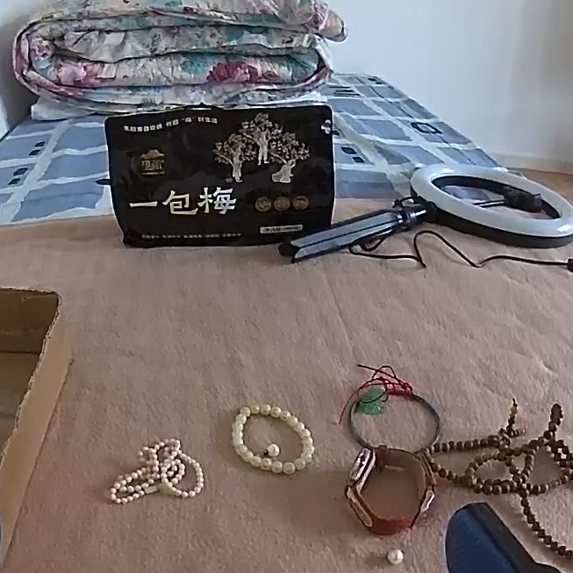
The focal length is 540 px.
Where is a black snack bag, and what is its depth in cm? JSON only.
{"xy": [222, 177], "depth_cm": 55.0}
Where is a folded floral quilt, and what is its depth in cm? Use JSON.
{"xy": [175, 40], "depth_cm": 105.6}
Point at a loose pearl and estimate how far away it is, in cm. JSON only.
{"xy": [396, 557], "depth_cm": 29.2}
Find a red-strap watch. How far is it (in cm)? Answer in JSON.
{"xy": [386, 488], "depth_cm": 33.5}
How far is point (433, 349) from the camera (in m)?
0.44
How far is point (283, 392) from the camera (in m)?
0.41
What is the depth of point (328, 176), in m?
0.55
